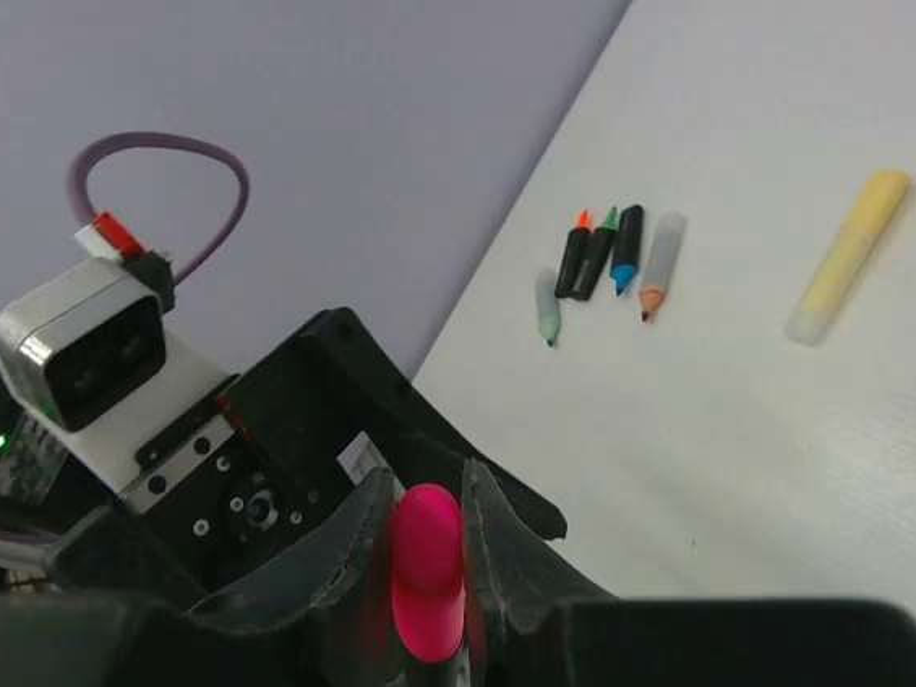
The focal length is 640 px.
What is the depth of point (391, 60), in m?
0.721
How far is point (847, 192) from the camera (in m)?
0.427
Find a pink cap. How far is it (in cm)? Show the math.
Location: (427, 517)
Opposite edges: (425, 485), (430, 661)
Span in pixels = sqrt((430 - 425)^2 + (661 - 485)^2) = 176 px
True span: about 3.9 cm
Depth = focal length * true span / span in pixels = 640 * 3.9 / 176 = 14.2 cm
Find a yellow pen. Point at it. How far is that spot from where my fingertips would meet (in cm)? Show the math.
Where the fingertips would meet: pixel (431, 476), depth: about 14.9 cm
Yellow pen: pixel (884, 190), depth: about 38.7 cm
Ahead = object depth - fingertip depth = 38.7 - 14.9 = 23.8 cm
Right of the fingertips: about 26.8 cm
Down from the fingertips: about -14.3 cm
Straight-line distance = sqrt(ahead^2 + right^2 + down^2) = sqrt(23.8^2 + 26.8^2 + (-14.3)^2) = 38.6 cm
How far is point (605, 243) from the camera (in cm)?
61.2
